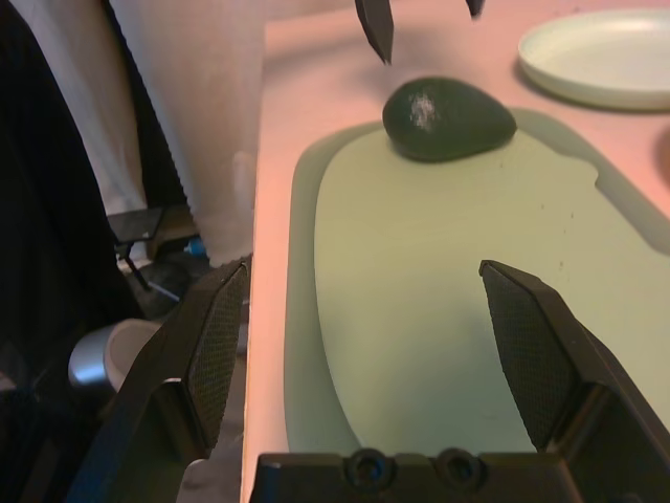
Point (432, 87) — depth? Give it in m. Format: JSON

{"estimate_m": 0.281}

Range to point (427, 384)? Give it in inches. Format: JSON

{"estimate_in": 7.3}

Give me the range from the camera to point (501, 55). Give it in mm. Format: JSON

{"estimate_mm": 422}

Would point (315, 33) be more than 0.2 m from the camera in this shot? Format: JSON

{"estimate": true}

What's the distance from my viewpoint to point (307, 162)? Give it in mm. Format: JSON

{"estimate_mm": 334}

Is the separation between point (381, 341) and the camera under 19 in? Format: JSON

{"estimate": true}

